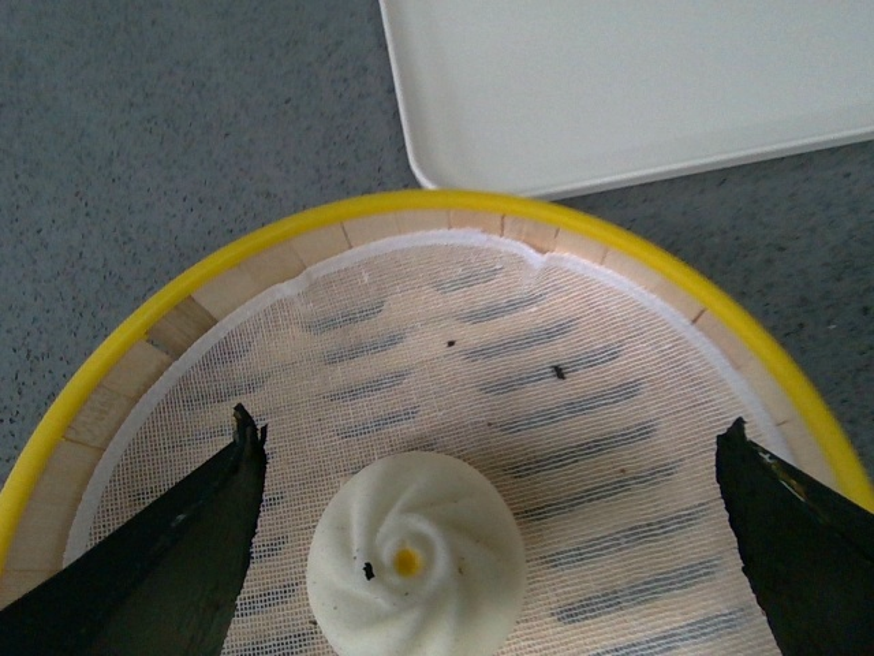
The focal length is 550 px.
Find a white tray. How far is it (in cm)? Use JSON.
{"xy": [553, 99], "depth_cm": 25.9}
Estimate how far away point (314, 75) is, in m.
0.28
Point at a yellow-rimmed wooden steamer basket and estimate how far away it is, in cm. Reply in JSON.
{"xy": [511, 335], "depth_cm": 18.5}
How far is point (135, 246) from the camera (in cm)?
24.8
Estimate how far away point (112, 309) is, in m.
0.23
